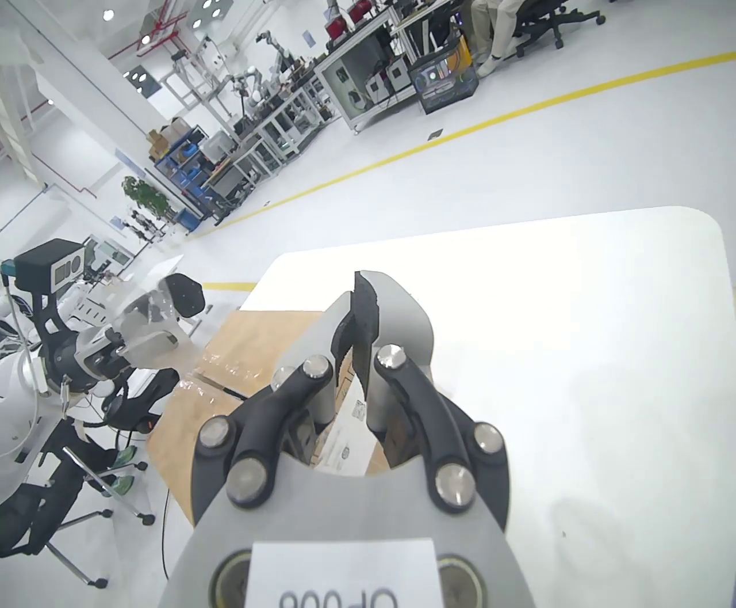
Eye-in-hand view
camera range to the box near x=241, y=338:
0.40 meters
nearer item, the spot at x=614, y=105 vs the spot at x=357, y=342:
the spot at x=357, y=342
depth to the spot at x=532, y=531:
0.23 meters
